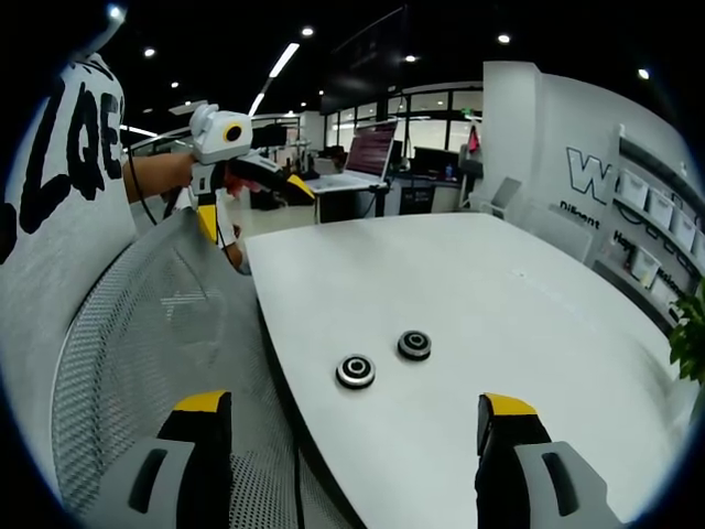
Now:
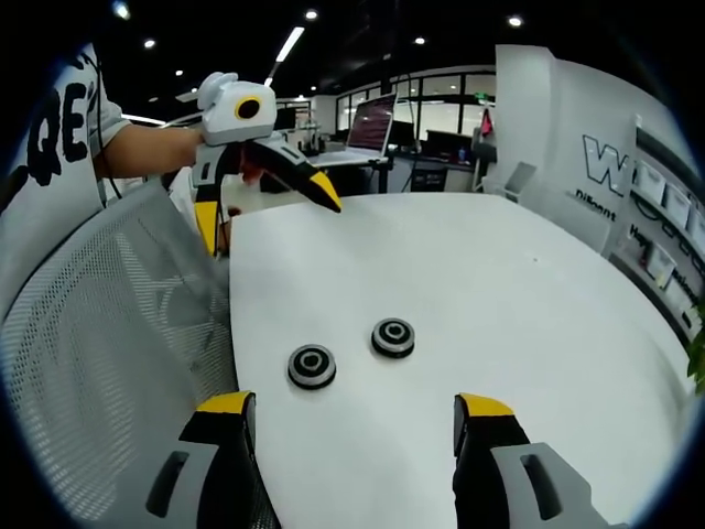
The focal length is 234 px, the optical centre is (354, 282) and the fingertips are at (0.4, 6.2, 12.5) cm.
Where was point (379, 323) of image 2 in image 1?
[403, 334]
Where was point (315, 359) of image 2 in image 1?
[360, 365]
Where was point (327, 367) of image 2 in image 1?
[369, 372]
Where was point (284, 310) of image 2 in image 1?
[318, 324]
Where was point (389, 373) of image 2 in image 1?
[413, 374]
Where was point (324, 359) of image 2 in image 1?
[366, 365]
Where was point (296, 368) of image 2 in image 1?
[345, 372]
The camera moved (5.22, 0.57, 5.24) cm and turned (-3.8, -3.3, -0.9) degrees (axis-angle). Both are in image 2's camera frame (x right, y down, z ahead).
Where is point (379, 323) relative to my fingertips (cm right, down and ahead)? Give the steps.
In image 1: (403, 334)
Lens distortion: small
Without the rotation = (403, 334) rotated by (3.8, 3.3, 0.9) degrees = (416, 319)
Parallax in x = 416 − 379 = 37 px
Pixels from centre = 416 − 354 = 62 px
Depth = (focal length × move right − pixels from centre × move ahead) ÷ parallax = (234 × 5.22 − 62 × 5.24) ÷ 37 = (1221.48 − 324.88) ÷ 37 = 896.6 ÷ 37 = 24.2 cm
Right of the camera = (x − centre x) × depth ÷ focal length = (379 − 354) × 24.2 ÷ 234 = 2.6 cm
Down from the camera = (y − centre y) × depth ÷ focal length = (323 − 282) × 24.2 ÷ 234 = 4.2 cm
Offset = (right, down, depth) − fingertips = (2.6, 4.2, 24.2) − (0.4, 6.2, 12.5) = (2.2, -2.0, 11.7) cm
Is that point where the fingertips would close? no
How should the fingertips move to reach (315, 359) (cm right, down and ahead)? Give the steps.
In image 1: (360, 365)
Lens distortion: small
Without the rotation = (360, 365) rotated by (3.8, 3.3, 0.9) degrees = (372, 348)
Parallax in x = 372 − 315 = 57 px
Pixels from centre = 372 − 354 = 18 px
Depth = (focal length × move right − pixels from centre × move ahead) ÷ parallax = (234 × 5.22 − 18 × 5.24) ÷ 57 = (1221.48 − 94.32) ÷ 57 = 1127.16 ÷ 57 = 19.8 cm
Right of the camera ≈ -3.5 cm
Down from the camera ≈ 6.9 cm
Offset = (right, down, depth) − fingertips = (-3.5, 6.9, 19.8) − (0.4, 6.2, 12.5) = (-3.9, 0.7, 7.3) cm
Is that point where the fingertips would close? no
